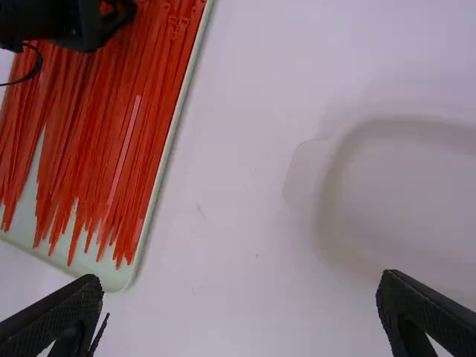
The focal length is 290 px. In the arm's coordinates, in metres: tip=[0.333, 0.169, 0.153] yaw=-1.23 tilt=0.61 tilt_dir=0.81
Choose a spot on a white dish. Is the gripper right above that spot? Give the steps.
White dish: at (401, 201)
Spot straight below the gripper: (302, 235)
Error right in the image ~ 0.085 m
Error up in the image ~ 0.029 m
Image right, in the arm's axes = (cos(yaw), sin(yaw)) = (cos(-1.23), sin(-1.23)) = (0.334, -0.942)
Image up, in the arm's axes = (-sin(yaw), cos(yaw)) = (0.942, 0.334)
Move = error right * image right + error up * image up = 0.085 * (0.334, -0.942) + 0.029 * (0.942, 0.334) = (0.056, -0.070) m
New position = tip + move = (0.333, 0.169) + (0.056, -0.070) = (0.389, 0.099) m
Distance to move = sqrt(0.056**2 + (-0.070)**2) = 0.090 m
Lined up (within 0.02 m)? 0.090 >= 0.02, so no
